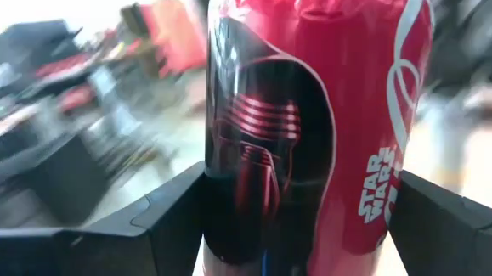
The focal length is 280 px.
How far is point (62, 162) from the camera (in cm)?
201.8
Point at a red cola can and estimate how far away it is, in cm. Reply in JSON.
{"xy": [318, 115], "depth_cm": 6.7}
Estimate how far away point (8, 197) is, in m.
2.285
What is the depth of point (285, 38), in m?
0.064
